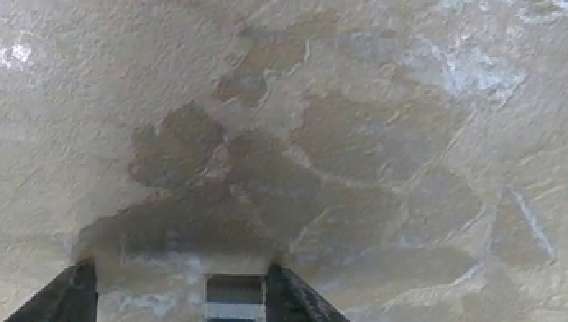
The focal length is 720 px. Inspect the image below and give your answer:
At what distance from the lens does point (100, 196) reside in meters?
0.13

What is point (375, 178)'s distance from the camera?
0.14 meters

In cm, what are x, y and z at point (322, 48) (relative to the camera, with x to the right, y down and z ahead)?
(0.6, -1.9, 12.2)

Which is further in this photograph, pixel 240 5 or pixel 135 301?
pixel 135 301

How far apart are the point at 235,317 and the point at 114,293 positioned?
27 millimetres

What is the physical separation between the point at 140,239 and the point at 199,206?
0.01m

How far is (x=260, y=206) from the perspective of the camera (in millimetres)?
139

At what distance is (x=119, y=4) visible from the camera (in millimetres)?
115

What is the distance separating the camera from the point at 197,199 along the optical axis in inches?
5.39

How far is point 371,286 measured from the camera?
153 millimetres

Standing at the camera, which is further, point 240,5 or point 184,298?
point 184,298

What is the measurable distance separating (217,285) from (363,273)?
3.0 centimetres

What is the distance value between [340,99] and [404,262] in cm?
4.1

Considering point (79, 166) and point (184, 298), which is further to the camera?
point (184, 298)

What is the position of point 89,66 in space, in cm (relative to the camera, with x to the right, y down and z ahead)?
(-3.4, -1.6, 12.0)

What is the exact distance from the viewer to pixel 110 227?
0.455ft

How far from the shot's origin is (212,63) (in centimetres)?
12.2

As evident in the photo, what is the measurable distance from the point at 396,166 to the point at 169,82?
0.04 meters

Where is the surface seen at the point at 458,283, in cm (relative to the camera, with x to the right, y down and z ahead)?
(3.6, 2.6, 15.5)

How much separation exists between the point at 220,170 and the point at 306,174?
0.02m

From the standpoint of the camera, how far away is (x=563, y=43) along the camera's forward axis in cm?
12.7
